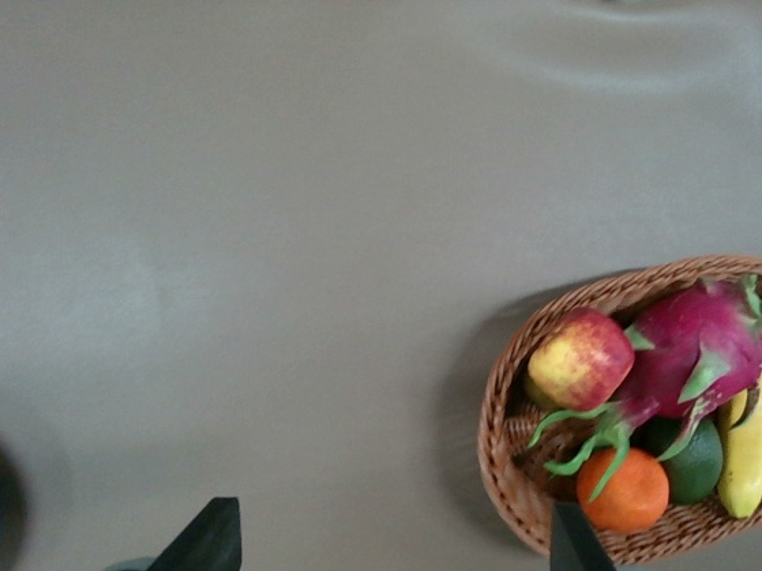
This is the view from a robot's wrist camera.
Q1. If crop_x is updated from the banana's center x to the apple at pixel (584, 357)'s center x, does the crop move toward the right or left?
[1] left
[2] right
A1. 1

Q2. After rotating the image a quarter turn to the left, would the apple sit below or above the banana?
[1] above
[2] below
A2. 2

